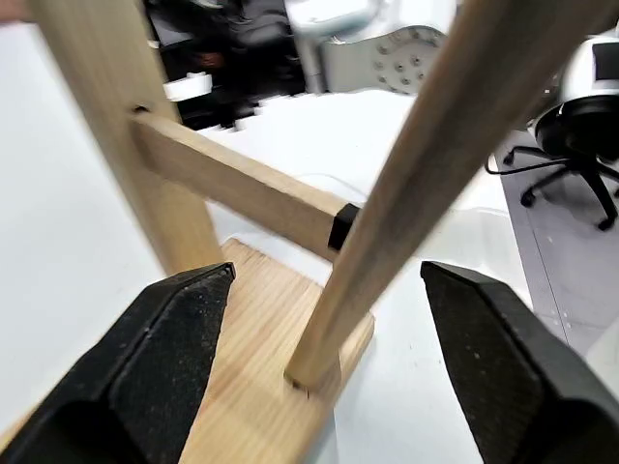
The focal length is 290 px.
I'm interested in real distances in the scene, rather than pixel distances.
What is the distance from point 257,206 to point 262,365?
11.9cm

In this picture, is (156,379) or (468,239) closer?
(156,379)

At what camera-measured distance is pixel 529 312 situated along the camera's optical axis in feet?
0.200

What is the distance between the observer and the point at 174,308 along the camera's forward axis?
0.212 feet

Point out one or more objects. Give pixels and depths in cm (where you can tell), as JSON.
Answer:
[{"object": "crossbar", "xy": [243, 188], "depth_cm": 12.4}, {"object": "office chair", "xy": [571, 156]}]

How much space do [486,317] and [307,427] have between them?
0.147 metres

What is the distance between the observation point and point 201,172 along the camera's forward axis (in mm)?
131

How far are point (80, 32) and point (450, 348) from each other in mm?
170

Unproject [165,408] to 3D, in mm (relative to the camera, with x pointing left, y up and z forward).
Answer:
(31, -32, 60)

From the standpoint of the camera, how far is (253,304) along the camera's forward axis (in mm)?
229

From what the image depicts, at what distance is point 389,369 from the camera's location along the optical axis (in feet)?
0.703

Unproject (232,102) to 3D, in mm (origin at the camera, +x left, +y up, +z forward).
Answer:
(69, 119, 237)

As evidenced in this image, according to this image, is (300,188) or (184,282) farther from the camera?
(300,188)

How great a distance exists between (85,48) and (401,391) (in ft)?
0.816

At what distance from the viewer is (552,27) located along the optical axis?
53 mm

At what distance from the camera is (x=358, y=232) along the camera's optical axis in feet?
0.301

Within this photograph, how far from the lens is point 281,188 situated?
0.116m

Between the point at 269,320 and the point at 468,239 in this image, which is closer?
the point at 269,320
